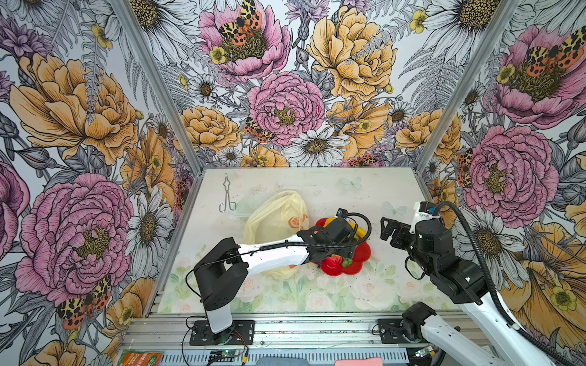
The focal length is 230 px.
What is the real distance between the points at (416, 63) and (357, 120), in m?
0.305
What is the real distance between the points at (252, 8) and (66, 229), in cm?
82.2
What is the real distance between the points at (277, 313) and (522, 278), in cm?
77.9
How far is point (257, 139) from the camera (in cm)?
113.6
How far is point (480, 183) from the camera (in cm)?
86.2
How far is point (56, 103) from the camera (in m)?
0.541
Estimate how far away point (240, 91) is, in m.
0.954
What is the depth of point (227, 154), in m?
1.214
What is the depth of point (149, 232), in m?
0.875
